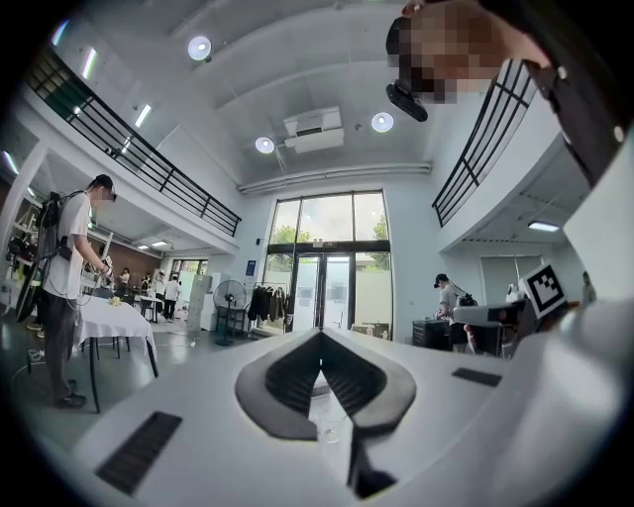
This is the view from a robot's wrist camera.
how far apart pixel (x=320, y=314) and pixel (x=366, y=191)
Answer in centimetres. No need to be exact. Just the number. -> 382
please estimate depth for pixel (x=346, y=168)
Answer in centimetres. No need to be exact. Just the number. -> 387
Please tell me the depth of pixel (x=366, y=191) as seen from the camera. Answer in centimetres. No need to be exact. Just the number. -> 431
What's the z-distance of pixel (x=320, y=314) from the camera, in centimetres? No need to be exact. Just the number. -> 360
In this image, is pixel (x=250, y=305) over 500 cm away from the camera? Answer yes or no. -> no
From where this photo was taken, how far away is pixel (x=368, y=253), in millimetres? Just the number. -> 3766
